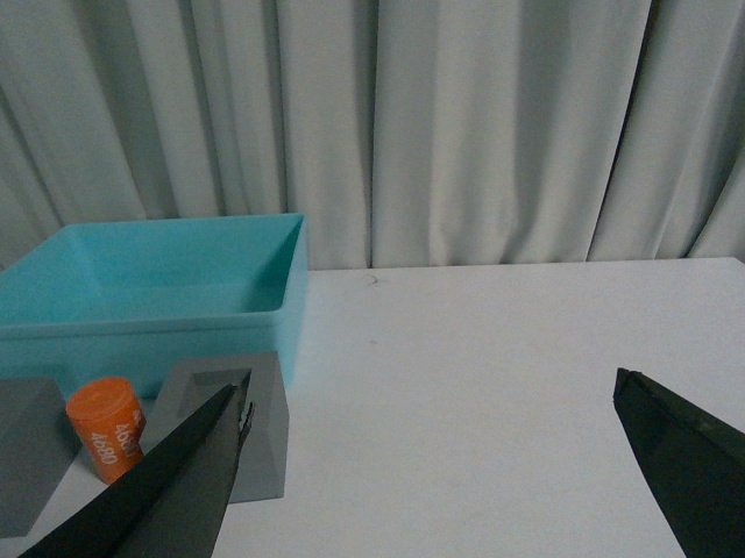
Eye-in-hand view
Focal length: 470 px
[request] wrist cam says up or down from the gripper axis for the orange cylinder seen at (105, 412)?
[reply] For the jaws to point directly at the orange cylinder seen at (105, 412), the camera frame direction is down.
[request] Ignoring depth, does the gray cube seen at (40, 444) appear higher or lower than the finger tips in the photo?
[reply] The gray cube seen at (40, 444) is lower in the photo.
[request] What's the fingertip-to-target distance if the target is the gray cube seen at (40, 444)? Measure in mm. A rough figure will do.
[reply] The gray cube seen at (40, 444) sits 394 mm from the gripper's fingertips.
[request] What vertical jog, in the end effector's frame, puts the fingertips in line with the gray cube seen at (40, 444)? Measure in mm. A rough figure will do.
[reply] The up/down move of the end effector in its own frame that lines it up with the gray cube seen at (40, 444) is 223 mm down.
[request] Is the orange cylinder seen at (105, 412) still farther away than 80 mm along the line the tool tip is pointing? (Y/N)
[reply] Y
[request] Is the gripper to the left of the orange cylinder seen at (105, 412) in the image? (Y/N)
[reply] N
